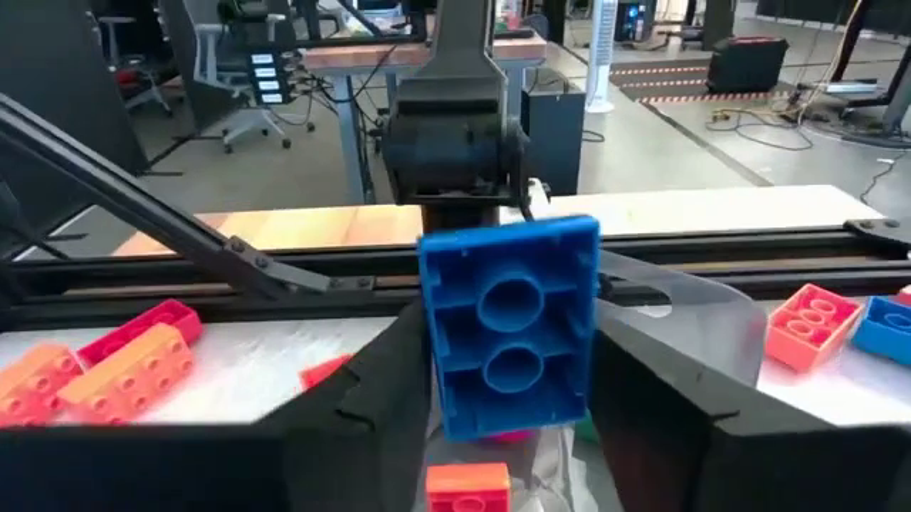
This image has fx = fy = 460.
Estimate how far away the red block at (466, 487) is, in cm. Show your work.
Real span ≈ 3.2 cm
Endpoints: (426, 487), (510, 487)
Span in pixels = 510 − 426 = 84 px
Depth = focal length × real span / span in pixels = 460 × 3.2 / 84 = 17.5 cm
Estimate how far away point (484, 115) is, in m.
0.270
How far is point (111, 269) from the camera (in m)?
0.372
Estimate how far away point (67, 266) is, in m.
0.374
